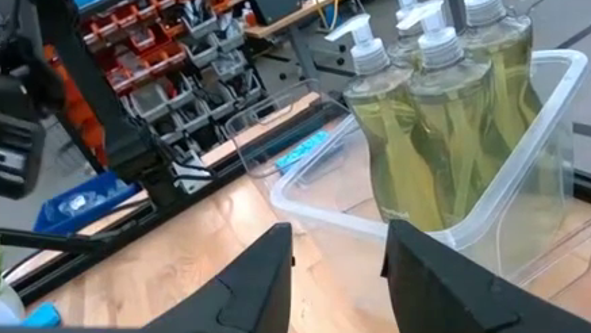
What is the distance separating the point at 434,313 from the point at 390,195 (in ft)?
1.078

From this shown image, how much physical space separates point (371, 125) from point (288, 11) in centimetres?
250.2

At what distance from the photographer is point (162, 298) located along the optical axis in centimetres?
57.4

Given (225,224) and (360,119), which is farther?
(225,224)

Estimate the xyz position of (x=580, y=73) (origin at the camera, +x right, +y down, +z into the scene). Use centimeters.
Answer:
(22.2, -7.2, 33.8)

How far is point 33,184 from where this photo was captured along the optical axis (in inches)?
12.71

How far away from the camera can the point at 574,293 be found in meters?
0.348

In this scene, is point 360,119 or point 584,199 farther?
point 584,199

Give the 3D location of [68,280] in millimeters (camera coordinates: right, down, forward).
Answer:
(-379, 191, 721)

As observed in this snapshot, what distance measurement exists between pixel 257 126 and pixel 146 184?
0.869ft

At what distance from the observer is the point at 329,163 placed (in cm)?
41.7

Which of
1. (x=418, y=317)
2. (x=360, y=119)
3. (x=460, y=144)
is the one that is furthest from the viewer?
(x=360, y=119)

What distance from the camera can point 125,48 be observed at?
2653mm

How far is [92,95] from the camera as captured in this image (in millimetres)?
658

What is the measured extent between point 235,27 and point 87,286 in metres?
2.427

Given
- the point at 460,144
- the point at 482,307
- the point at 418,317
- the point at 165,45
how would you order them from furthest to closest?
the point at 165,45, the point at 460,144, the point at 418,317, the point at 482,307

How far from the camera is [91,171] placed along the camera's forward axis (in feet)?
11.311

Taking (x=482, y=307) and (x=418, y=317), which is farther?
(x=418, y=317)

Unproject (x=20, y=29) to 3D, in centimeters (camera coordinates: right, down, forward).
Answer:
(-30.9, -15.5, 48.3)

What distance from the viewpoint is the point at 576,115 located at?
1.970m

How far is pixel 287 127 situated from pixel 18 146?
1.847 feet

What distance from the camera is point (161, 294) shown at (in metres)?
0.584

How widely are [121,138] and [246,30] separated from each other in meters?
2.356
